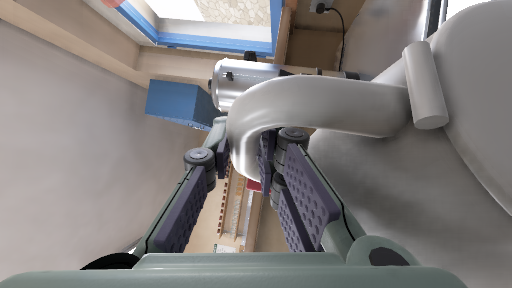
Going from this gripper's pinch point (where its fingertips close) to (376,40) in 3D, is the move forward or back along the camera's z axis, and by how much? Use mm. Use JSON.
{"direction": "forward", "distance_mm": 354}

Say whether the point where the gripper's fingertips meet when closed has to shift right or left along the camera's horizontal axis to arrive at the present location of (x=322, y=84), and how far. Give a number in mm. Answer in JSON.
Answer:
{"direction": "right", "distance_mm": 30}

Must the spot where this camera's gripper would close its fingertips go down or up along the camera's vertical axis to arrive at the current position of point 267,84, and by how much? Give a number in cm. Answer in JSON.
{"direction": "up", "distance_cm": 2.0}

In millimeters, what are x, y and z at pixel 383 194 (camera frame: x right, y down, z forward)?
(48, 19, 74)

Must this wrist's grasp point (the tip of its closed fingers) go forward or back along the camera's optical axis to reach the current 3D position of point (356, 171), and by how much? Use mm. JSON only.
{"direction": "back", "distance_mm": 45}

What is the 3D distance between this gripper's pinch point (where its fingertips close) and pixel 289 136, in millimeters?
48

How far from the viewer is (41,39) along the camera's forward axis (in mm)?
1215

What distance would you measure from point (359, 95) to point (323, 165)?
0.052 meters

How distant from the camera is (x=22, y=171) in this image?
1222 millimetres

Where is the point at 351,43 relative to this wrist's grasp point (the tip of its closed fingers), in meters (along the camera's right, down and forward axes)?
(0.345, -0.353, 0.558)

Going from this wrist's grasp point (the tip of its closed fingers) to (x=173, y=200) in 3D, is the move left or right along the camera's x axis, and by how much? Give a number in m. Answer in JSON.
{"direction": "left", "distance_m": 0.023}

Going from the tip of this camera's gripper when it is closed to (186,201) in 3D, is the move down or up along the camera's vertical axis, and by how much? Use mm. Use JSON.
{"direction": "down", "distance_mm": 23}

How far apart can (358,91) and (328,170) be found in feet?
0.164

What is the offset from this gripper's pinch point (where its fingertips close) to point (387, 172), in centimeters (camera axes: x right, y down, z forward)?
(5.5, 1.3, -5.9)

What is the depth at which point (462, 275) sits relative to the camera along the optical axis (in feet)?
0.204

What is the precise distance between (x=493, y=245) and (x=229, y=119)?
0.305 feet

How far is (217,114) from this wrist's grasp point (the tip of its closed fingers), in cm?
223.3

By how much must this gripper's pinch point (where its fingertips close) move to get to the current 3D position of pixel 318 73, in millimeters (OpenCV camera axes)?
(188, -201, 433)

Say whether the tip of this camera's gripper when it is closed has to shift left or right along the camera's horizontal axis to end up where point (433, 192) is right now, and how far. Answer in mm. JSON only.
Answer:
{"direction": "right", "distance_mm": 60}

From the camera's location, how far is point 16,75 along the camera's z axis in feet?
3.702
